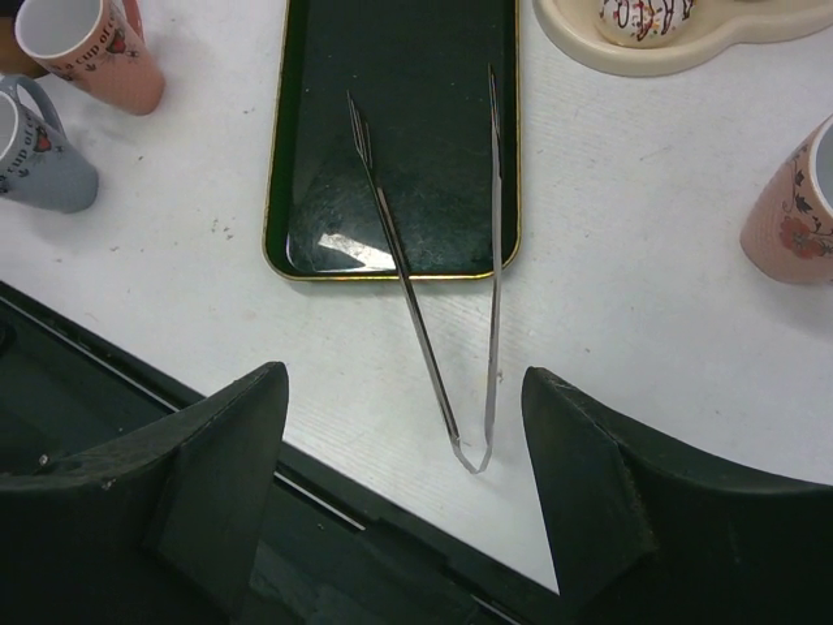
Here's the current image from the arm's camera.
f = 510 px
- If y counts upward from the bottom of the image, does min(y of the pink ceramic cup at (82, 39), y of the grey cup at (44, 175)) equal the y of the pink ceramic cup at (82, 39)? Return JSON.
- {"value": "no"}
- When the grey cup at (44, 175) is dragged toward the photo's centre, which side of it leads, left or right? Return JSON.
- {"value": "right"}
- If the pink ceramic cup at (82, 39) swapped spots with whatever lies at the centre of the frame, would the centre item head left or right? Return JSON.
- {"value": "left"}
